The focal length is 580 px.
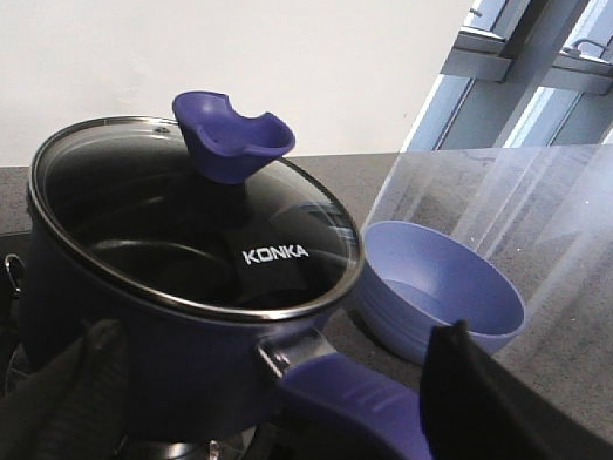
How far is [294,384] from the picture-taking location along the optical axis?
9.01 inches

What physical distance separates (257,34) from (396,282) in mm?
288

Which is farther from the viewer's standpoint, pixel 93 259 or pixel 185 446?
pixel 185 446

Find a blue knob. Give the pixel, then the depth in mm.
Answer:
[231, 135], 273 mm

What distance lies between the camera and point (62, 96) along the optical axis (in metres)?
0.49

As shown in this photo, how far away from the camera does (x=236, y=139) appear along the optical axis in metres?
0.27

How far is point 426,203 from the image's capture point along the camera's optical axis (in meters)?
0.78

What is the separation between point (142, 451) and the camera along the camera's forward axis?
312 mm

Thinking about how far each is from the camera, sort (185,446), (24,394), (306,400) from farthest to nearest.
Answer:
1. (185,446)
2. (306,400)
3. (24,394)

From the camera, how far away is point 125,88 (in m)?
0.53

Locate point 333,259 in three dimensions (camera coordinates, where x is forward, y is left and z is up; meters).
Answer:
(0.282, -0.013, -0.014)

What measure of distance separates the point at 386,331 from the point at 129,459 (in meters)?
0.22

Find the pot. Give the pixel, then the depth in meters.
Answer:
(157, 346), 0.233 meters

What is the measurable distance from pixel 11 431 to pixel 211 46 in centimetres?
53.1

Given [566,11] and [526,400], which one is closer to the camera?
[526,400]

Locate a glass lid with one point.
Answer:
(176, 217)

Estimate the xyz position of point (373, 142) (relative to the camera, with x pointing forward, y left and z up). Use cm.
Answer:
(86.3, -10.0, 13.1)

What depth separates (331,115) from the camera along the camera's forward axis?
0.75 m

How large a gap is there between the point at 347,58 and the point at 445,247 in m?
0.29

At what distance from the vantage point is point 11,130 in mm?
477
